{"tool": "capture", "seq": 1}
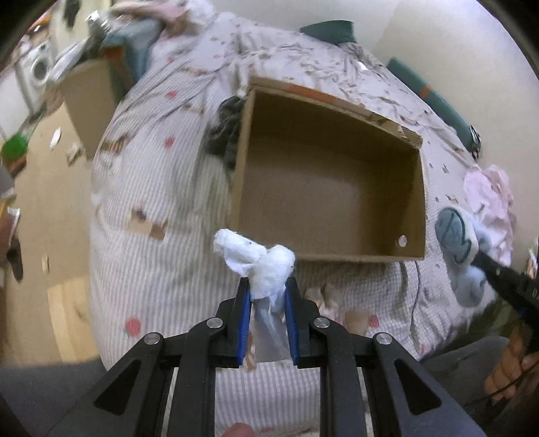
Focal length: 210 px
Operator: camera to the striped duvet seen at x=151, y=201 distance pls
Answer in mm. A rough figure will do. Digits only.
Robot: 268
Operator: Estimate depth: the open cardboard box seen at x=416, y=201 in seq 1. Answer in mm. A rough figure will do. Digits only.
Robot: 272
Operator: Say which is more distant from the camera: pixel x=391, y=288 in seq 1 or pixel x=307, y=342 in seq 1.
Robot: pixel x=391, y=288 in seq 1
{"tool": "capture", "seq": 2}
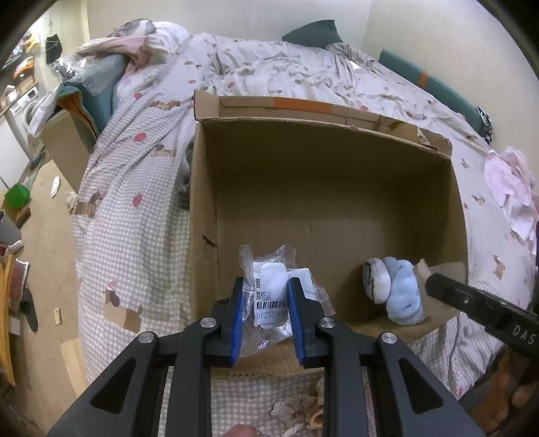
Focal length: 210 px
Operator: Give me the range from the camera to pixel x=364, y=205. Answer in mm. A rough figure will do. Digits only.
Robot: 253
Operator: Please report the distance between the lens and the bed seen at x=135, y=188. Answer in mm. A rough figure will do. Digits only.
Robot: 278
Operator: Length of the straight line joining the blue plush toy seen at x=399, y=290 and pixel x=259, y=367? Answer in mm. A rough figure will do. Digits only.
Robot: 150
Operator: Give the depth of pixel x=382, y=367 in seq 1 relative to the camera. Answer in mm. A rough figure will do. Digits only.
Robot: 49
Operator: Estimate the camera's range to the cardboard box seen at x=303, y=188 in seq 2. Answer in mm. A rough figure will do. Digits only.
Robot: 247
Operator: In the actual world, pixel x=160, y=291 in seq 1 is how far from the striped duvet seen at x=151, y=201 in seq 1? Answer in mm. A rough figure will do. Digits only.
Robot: 132
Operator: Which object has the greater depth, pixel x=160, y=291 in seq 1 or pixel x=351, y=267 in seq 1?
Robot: pixel x=351, y=267 in seq 1
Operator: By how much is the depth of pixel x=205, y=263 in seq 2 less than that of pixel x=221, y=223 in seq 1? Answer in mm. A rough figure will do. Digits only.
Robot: 130
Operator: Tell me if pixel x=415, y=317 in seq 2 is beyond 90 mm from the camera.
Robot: Yes.
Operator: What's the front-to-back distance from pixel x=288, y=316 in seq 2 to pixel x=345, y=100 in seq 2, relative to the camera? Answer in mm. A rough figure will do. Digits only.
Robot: 395
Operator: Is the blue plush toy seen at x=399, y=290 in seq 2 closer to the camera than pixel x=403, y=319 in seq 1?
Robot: Yes.
